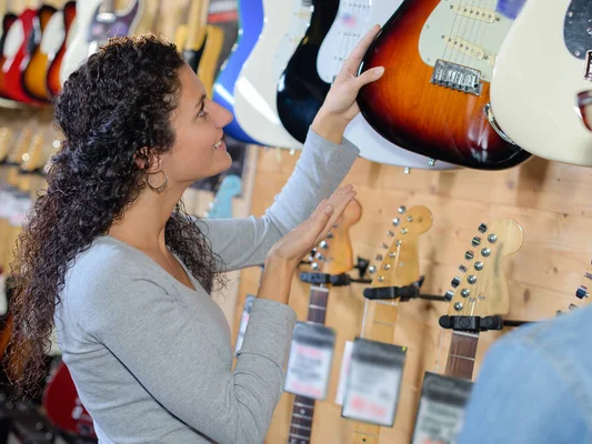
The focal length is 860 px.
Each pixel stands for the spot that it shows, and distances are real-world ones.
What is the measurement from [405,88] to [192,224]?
1.48 feet

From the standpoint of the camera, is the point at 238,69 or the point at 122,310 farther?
the point at 238,69

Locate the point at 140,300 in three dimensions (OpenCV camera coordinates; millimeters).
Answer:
(-213, 107, 1181)

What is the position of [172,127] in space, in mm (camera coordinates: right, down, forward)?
(-189, -146, 1321)

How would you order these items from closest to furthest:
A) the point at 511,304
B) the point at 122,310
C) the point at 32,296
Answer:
1. the point at 122,310
2. the point at 32,296
3. the point at 511,304

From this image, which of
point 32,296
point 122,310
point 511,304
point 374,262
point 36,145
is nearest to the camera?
point 122,310

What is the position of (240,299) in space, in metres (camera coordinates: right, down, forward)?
(-0.17, 0.23, 2.57)

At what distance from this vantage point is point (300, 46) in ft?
5.79

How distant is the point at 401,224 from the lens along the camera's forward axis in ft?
5.61

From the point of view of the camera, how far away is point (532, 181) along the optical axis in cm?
163

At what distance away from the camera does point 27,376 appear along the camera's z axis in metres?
1.44

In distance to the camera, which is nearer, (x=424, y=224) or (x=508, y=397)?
(x=508, y=397)

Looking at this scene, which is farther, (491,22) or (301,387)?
(301,387)

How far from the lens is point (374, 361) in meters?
1.58

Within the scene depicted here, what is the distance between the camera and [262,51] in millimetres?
1881

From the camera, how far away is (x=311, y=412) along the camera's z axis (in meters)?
1.90

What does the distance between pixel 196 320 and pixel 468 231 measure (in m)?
0.74

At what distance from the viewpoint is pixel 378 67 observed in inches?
56.0

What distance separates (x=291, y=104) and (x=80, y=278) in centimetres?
68

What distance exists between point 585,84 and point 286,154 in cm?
131

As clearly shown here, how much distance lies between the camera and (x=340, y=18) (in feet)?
5.57

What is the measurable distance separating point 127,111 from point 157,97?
0.17 feet

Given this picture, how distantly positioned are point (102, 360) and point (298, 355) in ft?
2.21
